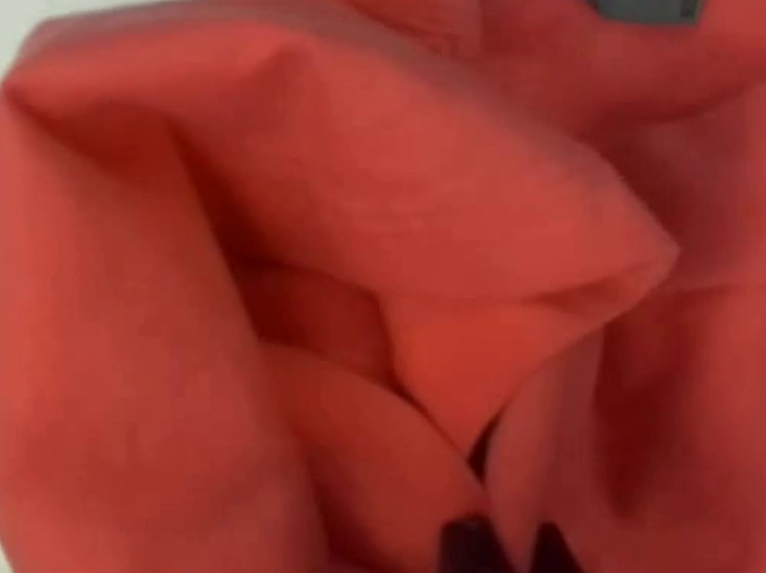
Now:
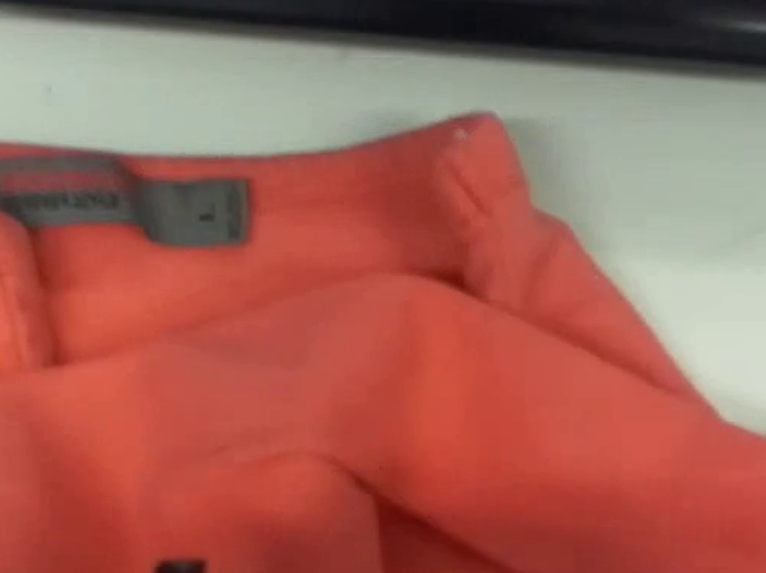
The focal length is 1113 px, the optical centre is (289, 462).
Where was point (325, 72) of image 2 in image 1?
out of view
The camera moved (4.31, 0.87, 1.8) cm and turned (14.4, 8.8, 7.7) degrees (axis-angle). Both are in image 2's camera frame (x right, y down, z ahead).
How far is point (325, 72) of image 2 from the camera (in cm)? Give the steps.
Same point in image 1: out of view, so can't triangulate
Depth ≈ 22.3 cm
